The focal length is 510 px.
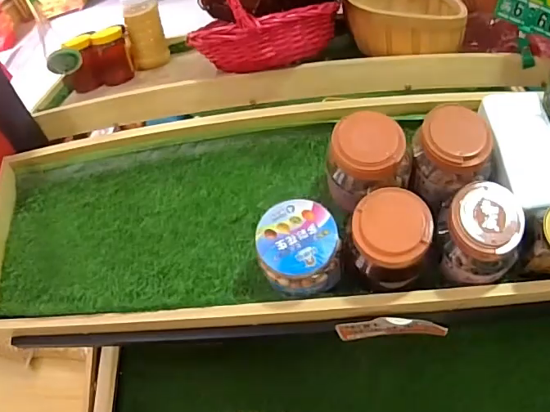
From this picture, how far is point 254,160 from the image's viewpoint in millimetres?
799

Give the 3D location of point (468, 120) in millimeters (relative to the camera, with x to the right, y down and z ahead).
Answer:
(254, -118, 626)

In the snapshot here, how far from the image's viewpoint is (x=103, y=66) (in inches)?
40.79

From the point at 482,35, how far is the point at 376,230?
54.8 centimetres

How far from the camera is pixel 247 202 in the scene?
764mm

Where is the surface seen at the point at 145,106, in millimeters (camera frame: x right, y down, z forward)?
(-230, -184, 879)

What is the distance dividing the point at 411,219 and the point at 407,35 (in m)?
0.39

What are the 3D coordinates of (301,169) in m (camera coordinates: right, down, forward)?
(0.040, -0.056, 0.778)

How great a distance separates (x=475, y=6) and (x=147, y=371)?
1.02m

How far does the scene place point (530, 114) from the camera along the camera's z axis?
2.148ft

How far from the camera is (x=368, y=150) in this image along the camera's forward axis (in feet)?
2.10

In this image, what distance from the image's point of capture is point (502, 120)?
0.66 metres

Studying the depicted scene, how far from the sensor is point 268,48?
809mm

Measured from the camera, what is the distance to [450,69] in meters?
0.83

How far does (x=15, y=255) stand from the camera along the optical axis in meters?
0.78
